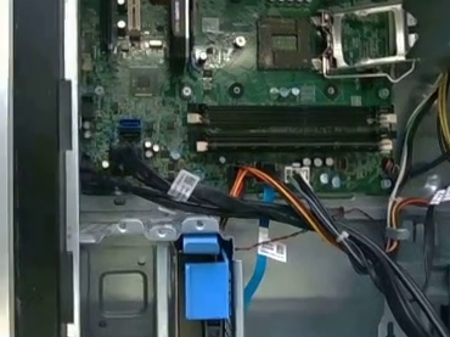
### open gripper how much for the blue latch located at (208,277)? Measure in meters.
About 0.021 m, judging by the image.

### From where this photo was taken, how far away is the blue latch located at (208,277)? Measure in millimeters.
I'd say 228 mm.

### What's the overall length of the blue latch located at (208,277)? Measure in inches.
Probably 1.6 in.

